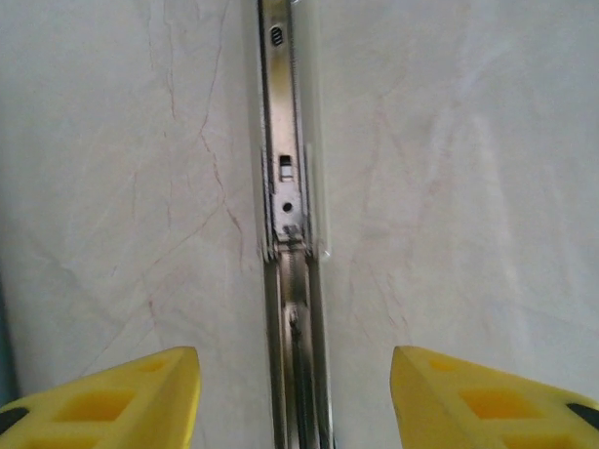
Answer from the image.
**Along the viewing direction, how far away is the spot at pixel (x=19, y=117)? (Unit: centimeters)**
18.7 centimeters

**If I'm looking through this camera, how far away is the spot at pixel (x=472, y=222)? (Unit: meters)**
0.174 meters

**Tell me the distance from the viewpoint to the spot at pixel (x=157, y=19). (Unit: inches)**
7.5 inches

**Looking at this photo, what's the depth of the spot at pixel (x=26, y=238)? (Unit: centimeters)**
18.0 centimeters

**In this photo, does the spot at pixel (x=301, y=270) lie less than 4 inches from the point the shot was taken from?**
no

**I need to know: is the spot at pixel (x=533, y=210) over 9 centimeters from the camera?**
yes

